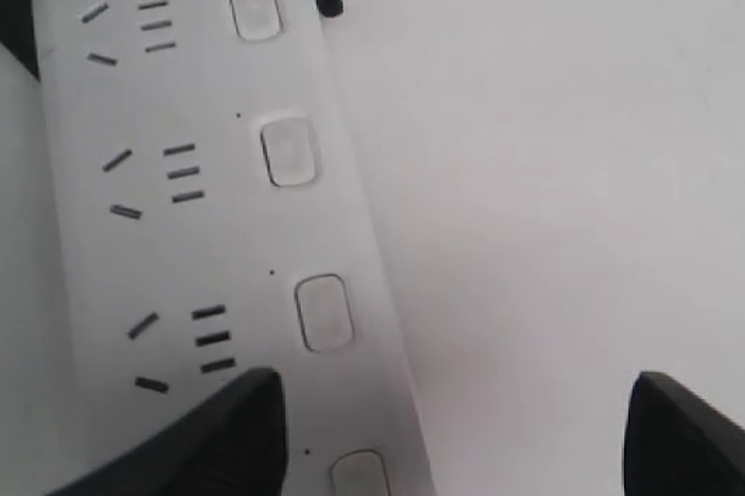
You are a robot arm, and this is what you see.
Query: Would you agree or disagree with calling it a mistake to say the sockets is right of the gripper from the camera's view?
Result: agree
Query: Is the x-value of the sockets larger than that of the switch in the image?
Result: no
